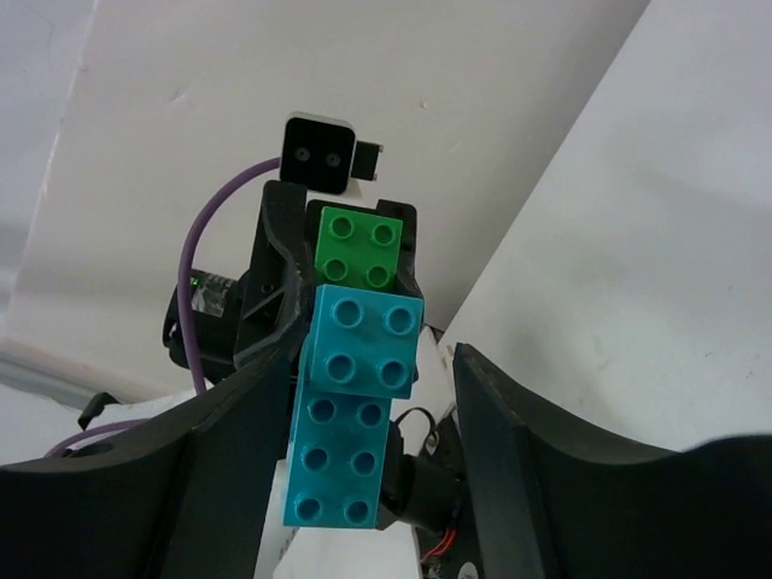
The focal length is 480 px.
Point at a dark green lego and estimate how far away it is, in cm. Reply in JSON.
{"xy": [357, 246], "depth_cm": 18.2}
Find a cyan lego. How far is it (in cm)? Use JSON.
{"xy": [363, 334], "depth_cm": 15.2}
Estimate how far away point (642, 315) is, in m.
0.356
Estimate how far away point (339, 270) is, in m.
0.180
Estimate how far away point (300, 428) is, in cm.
15.6
